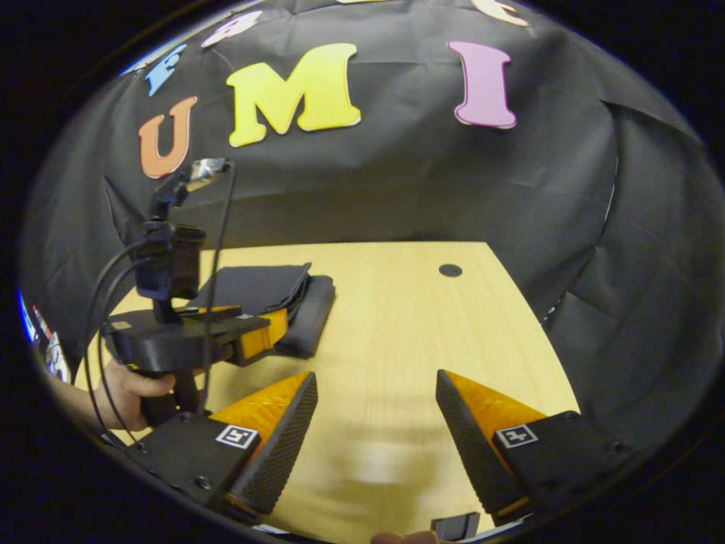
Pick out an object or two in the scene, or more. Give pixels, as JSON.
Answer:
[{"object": "small dark fitting", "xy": [451, 526]}]

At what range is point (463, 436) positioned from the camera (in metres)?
0.083

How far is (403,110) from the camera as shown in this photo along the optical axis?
423mm

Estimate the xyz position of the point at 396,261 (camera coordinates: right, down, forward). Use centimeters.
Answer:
(8.2, -3.1, 58.7)

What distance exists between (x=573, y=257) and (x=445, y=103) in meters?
0.635

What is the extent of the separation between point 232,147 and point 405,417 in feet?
2.590

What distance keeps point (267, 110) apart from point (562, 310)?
1.143 metres

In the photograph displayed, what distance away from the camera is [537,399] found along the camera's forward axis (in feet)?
0.778

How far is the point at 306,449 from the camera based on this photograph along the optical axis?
229 mm

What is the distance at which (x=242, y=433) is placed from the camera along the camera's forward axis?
0.221 feet

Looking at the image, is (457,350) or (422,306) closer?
(457,350)

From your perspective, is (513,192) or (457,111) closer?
(457,111)

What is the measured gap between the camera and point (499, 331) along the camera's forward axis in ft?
1.205

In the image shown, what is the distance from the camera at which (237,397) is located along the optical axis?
0.299 m

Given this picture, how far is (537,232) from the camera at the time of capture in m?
0.542

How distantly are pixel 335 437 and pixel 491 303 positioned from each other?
38.9 centimetres

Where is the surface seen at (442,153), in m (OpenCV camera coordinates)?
(0.178, -0.310, 0.473)

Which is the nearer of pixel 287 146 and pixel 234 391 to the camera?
pixel 234 391
